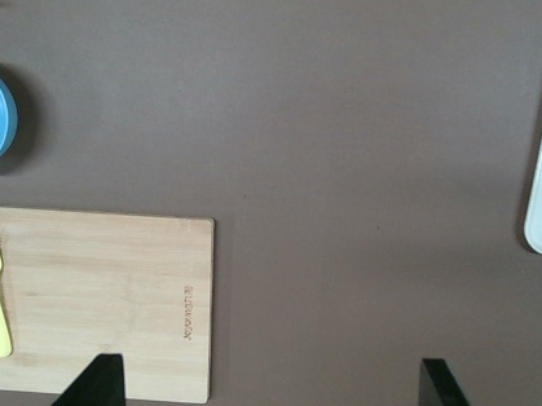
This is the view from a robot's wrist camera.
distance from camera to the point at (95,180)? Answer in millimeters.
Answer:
625 millimeters
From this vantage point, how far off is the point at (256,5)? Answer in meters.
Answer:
0.580 meters
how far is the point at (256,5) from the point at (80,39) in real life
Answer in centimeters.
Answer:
21.2 centimeters
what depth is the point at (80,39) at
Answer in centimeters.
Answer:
60.3 centimeters
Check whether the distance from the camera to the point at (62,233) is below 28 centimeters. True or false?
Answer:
false
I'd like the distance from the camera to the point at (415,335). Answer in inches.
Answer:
24.5 inches
